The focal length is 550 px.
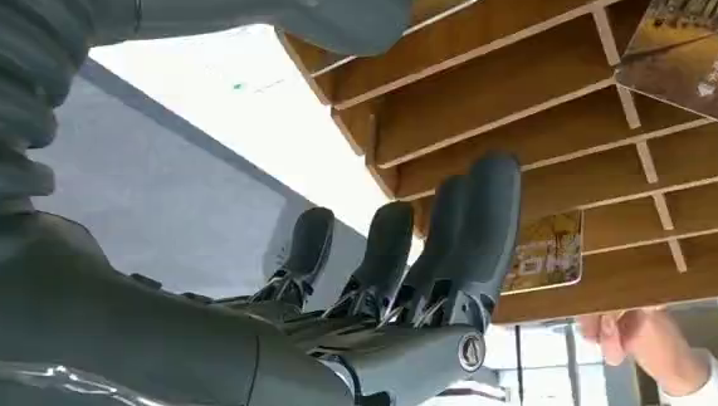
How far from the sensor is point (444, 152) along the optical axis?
0.23 metres

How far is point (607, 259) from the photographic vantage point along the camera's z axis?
9.36 inches

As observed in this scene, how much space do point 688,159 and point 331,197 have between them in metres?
0.31

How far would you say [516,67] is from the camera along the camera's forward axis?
19.3 centimetres

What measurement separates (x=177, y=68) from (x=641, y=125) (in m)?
0.23

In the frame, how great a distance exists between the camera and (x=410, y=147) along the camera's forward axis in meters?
0.21

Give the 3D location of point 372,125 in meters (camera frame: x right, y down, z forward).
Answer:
(0.006, -0.032, 0.227)

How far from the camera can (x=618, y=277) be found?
23.2cm

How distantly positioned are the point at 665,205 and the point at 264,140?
25.9cm

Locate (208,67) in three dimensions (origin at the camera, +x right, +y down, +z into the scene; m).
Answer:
(-0.079, -0.072, 0.302)

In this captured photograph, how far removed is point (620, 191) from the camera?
0.636ft

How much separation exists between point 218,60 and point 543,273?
20.3cm

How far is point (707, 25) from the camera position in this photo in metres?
0.15

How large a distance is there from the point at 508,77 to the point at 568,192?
0.169ft

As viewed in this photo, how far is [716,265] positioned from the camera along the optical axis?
0.21m

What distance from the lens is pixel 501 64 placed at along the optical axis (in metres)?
0.20

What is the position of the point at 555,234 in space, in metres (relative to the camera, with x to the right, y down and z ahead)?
(0.076, 0.012, 0.202)

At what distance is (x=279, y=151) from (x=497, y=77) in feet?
0.73
